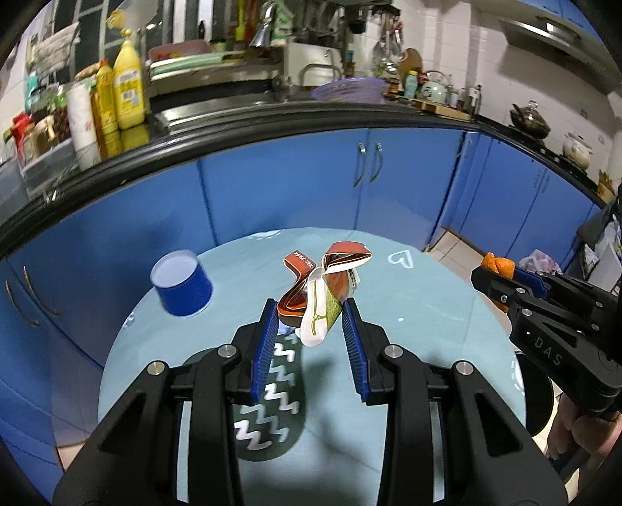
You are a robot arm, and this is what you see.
<question>The spot at pixel (456, 199): less than 0.57 meters from camera?</question>
<answer>no</answer>
<question>From the camera, how far is the spot at pixel (395, 166)?</question>
<answer>~0.623 meters</answer>
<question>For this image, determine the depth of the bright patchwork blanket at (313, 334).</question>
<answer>not in frame</answer>
<question>Where in the image can you see a blue cylindrical tub?</question>
<answer>(183, 286)</answer>
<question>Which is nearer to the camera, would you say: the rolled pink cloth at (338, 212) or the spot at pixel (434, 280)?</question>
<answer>rolled pink cloth not found</answer>
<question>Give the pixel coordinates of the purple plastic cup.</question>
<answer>purple plastic cup not found</answer>
